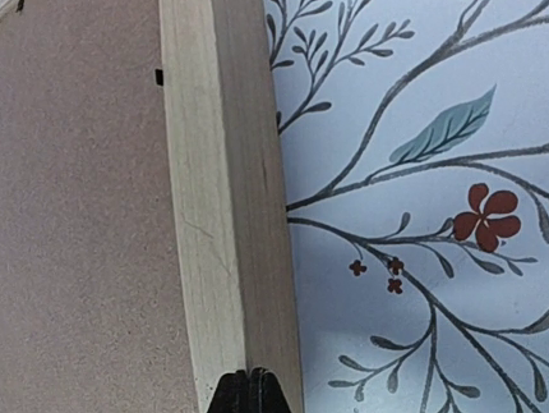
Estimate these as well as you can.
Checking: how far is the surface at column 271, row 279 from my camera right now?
4.3 in.
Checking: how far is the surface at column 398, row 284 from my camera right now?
4.1 in.
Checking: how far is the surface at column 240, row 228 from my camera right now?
4.0 in.
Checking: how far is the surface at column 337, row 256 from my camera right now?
4.4 in.
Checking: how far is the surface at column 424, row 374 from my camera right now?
4.0 in.
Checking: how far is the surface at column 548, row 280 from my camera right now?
3.4 in.
